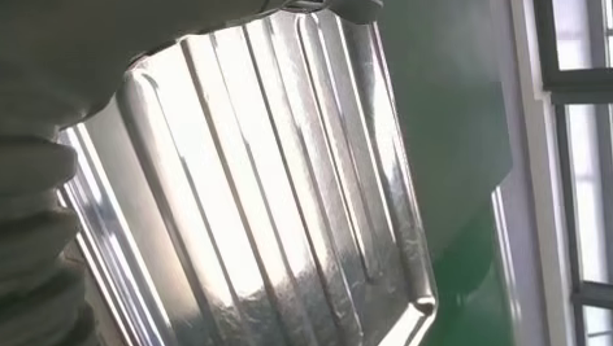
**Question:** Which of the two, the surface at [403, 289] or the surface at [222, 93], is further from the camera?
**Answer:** It would be the surface at [403, 289].

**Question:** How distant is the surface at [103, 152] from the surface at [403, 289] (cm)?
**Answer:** They're about 24.6 centimetres apart.

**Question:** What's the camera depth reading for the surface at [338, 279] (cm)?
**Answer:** It's 34.2 centimetres away.

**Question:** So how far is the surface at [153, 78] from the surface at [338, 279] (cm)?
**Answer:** About 17.0 centimetres apart.

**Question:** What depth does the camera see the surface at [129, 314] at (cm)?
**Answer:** Maybe 23.2 centimetres.

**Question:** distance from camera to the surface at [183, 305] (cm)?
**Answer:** 25.6 centimetres, roughly.

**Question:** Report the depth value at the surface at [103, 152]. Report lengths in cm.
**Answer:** It's roughly 22.0 centimetres from the lens.

